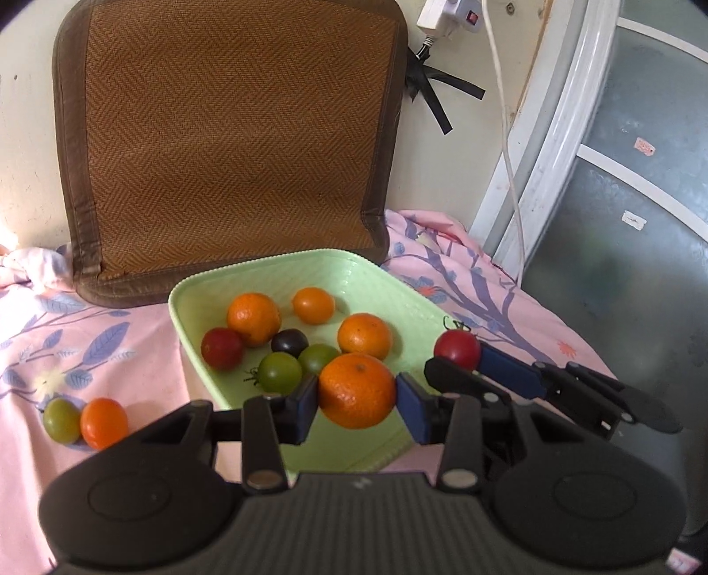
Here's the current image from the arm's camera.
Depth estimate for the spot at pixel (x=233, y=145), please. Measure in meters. It's 0.281 meters away.
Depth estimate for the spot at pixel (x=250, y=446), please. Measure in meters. It's 0.070 meters away.
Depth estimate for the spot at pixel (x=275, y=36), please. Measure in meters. It's 0.227 meters away.
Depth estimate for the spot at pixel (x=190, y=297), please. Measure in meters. It's 0.198 meters away.
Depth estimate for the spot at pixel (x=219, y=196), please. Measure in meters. It's 0.307 meters away.
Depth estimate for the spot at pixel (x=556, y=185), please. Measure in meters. It's 0.447 meters away.
